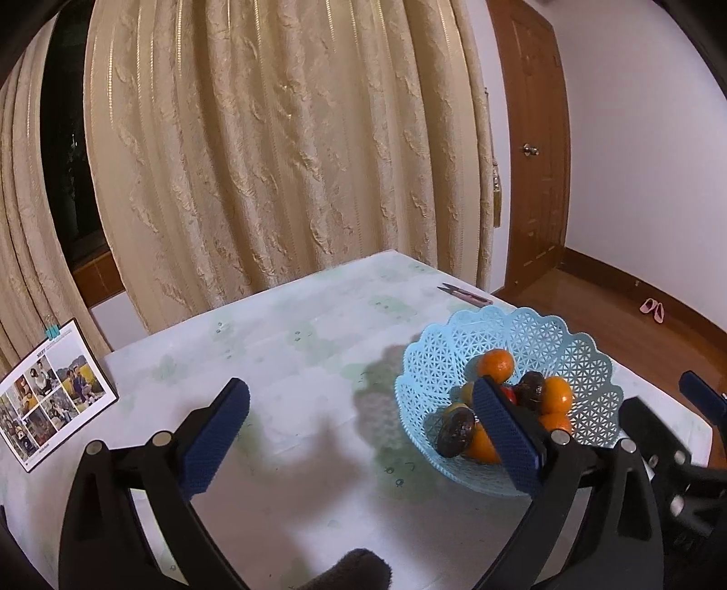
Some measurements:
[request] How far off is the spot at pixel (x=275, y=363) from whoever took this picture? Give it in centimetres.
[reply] 34.3 cm
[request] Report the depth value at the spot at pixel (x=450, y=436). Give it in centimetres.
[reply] 17.8 cm
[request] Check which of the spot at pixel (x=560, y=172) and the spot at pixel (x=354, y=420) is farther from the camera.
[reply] The spot at pixel (x=560, y=172)
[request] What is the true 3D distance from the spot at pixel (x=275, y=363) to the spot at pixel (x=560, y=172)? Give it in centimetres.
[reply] 219.3 cm
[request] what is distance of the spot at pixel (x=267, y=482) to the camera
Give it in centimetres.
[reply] 20.2 cm
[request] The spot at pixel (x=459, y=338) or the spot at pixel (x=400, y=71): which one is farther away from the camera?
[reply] The spot at pixel (x=400, y=71)
